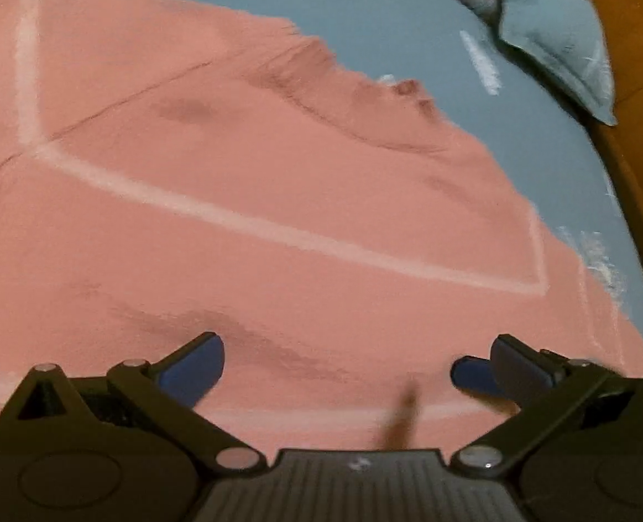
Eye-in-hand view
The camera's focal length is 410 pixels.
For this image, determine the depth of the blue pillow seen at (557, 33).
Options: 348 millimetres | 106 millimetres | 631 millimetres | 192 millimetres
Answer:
631 millimetres
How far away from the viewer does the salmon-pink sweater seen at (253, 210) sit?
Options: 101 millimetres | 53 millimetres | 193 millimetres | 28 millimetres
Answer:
193 millimetres
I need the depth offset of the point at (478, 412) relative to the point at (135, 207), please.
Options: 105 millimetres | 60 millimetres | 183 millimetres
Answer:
60 millimetres
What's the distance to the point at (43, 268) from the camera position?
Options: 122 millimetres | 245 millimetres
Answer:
122 millimetres
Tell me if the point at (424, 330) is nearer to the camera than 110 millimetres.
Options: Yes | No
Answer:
No
